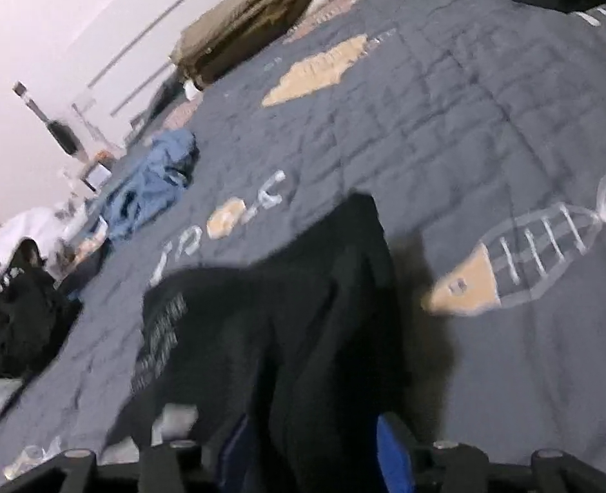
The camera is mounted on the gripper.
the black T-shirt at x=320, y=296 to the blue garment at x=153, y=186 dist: 26.1 in
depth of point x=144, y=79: 70.3 in
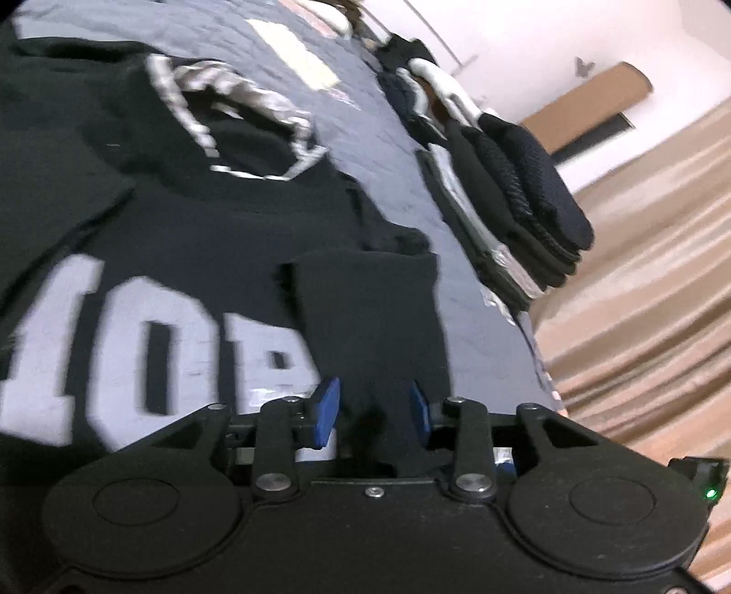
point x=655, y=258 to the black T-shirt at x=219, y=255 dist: 60.2 in
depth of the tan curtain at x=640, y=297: 42.3 in
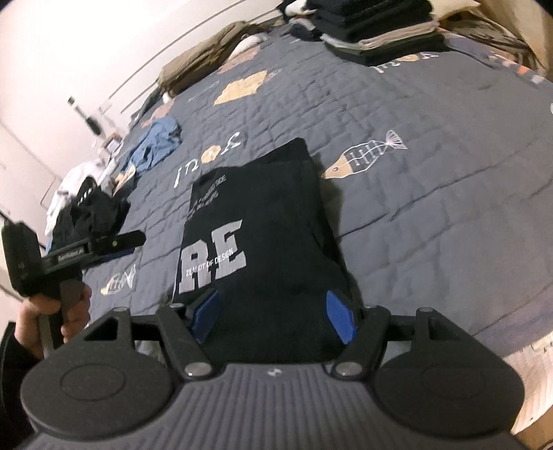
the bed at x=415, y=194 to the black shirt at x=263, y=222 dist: 7.5 in
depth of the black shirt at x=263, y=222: 12.2 in
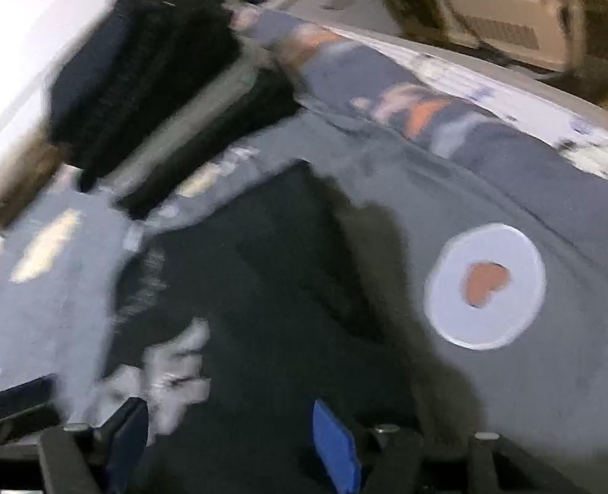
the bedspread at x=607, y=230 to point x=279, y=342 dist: 6.8 in
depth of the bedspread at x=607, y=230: 7.3 in
